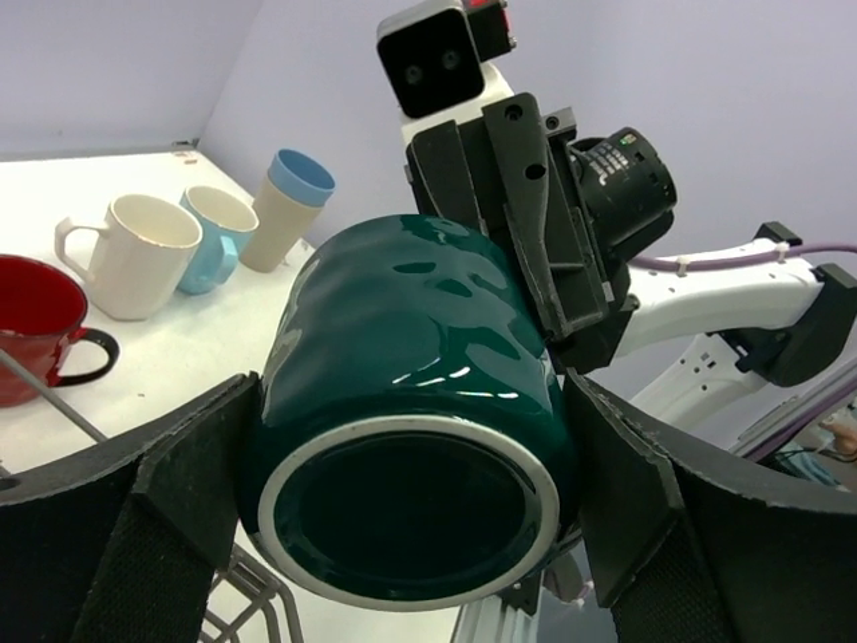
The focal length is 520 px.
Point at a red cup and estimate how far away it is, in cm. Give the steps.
Pixel: (43, 304)
Edge pixels: (59, 271), (59, 386)
Size in the image = 386 − 271 = 115 px
Real size ≈ 9.4 cm
Distance = focal length × real size / size in the image = 520 × 9.4 / 115 = 42.5 cm
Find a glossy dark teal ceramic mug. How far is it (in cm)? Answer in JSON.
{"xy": [409, 485], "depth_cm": 10.7}
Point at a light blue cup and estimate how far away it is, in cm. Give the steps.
Pixel: (228, 220)
Edge pixels: (217, 286), (219, 190)
Size in the image = √((219 − 217)² + (286 − 190)²) = 96 px
Real size ≈ 11.3 cm
Distance = focal length × real size / size in the image = 520 × 11.3 / 96 = 61.2 cm
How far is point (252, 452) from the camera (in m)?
0.106
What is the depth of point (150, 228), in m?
0.520
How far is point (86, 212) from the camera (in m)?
0.608
